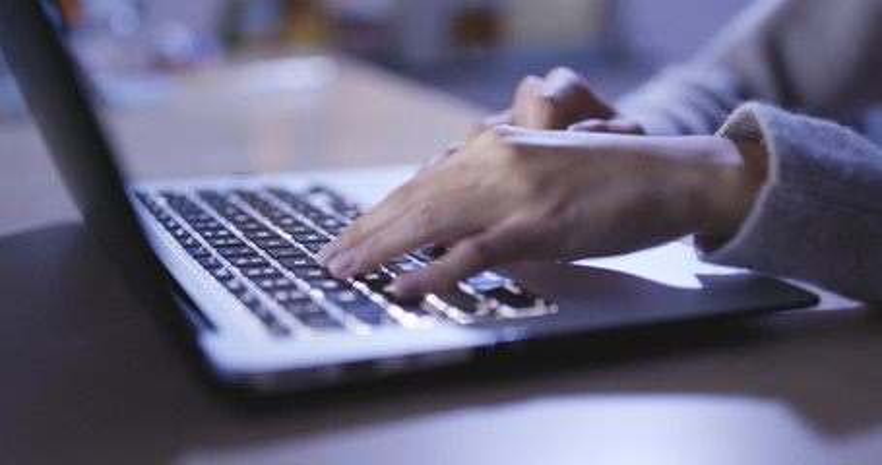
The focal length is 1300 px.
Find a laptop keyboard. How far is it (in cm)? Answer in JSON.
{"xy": [295, 279], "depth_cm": 54.9}
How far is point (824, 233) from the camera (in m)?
0.535
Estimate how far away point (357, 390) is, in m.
0.470
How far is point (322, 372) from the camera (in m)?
0.452
